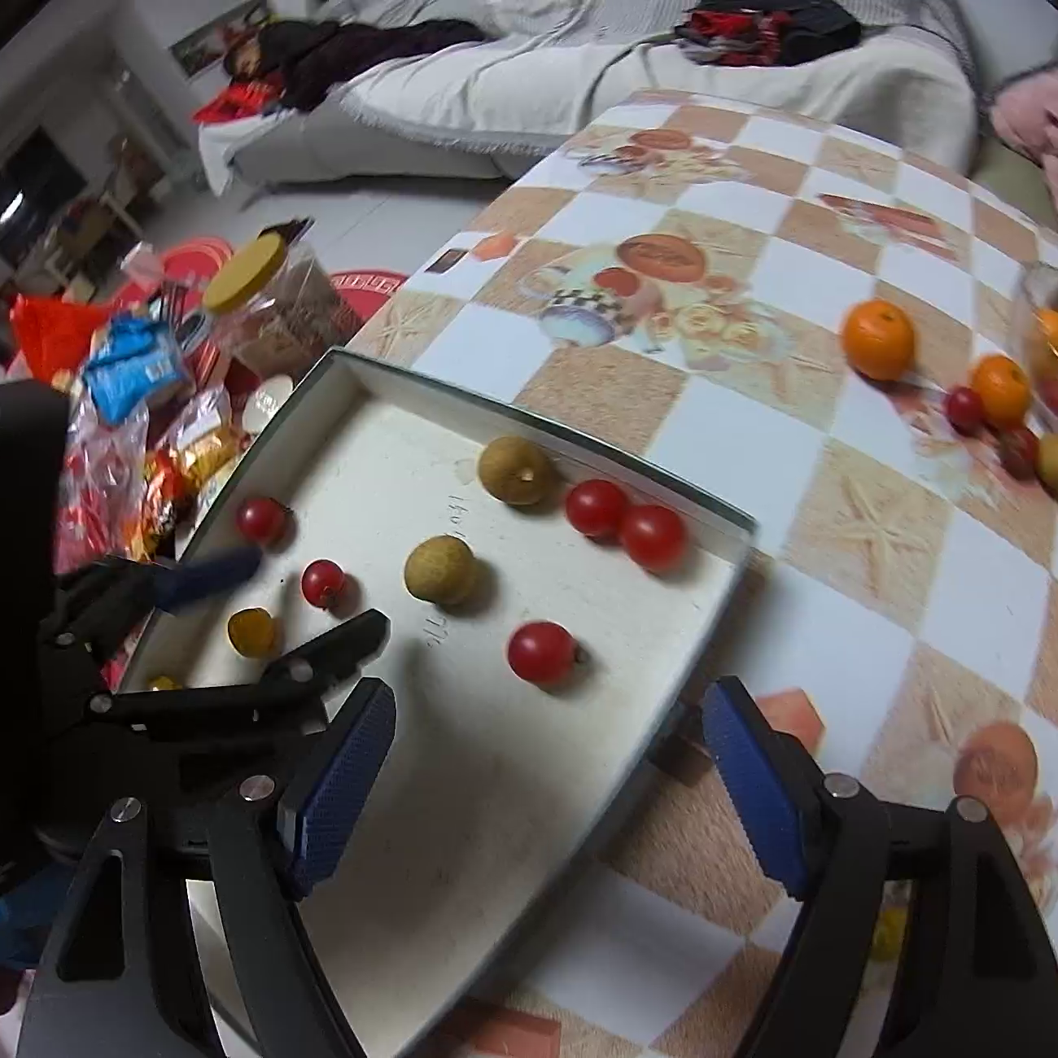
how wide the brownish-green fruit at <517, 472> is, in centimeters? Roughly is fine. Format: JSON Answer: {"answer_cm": 3}
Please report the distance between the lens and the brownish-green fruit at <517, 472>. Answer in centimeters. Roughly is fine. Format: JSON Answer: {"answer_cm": 18}
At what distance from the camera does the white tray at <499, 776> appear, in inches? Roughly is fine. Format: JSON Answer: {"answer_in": 6}
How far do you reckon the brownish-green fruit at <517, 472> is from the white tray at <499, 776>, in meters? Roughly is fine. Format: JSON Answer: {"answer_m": 0.11}
